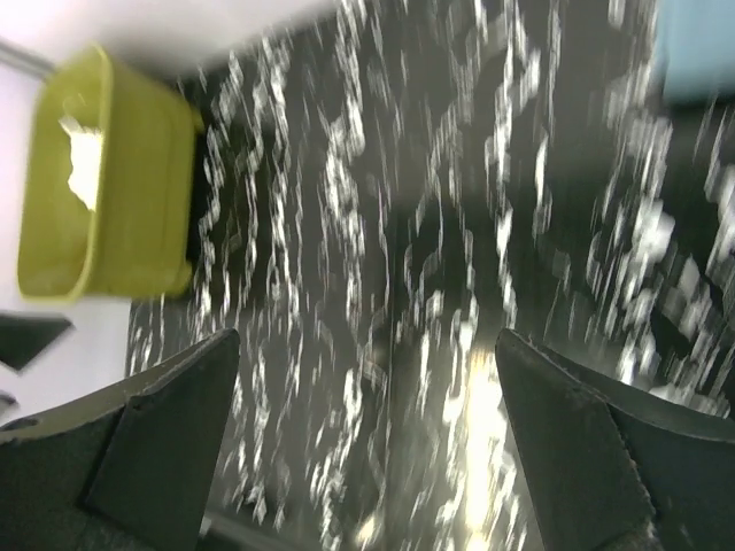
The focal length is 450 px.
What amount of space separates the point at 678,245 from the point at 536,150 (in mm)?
150

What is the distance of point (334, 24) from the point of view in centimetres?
61.0

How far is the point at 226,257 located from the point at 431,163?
1.184 feet

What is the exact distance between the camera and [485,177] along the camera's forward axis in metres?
0.463

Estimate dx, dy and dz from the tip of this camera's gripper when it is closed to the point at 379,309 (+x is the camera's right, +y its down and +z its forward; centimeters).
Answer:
(1.0, 1.4, 37.2)

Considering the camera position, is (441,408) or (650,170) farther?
(441,408)

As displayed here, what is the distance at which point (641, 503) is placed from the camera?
2.79 inches

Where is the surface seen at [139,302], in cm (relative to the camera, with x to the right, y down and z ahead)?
(-43.2, 4.1, 83.0)

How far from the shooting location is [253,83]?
701 mm

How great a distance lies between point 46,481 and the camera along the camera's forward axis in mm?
61

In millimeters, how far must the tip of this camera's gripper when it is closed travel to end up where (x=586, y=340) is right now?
311

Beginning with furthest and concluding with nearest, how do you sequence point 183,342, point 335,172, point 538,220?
point 183,342 → point 335,172 → point 538,220

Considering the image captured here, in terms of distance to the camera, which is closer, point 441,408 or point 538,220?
point 538,220

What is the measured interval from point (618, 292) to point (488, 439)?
181 mm

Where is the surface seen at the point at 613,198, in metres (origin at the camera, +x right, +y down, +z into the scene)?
(0.212, -0.072, 0.391)

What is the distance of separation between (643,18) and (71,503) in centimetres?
50.6

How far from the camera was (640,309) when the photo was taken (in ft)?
1.218

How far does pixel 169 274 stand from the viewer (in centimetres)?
70.7

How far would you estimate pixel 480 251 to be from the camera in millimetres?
458

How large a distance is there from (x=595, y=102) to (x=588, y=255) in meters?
0.141

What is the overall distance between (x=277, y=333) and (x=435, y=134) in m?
0.329

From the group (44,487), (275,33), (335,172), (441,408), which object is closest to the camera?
(44,487)

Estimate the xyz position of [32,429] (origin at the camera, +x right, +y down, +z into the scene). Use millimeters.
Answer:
(-53, 23, 69)

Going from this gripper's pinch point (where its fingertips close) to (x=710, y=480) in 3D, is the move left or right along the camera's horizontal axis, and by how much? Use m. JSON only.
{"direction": "right", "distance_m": 0.045}

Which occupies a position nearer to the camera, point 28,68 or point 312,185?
point 312,185

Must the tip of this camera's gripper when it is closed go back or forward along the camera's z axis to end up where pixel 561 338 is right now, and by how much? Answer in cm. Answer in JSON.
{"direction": "forward", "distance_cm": 25.6}

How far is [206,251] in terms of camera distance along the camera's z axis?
0.725 meters
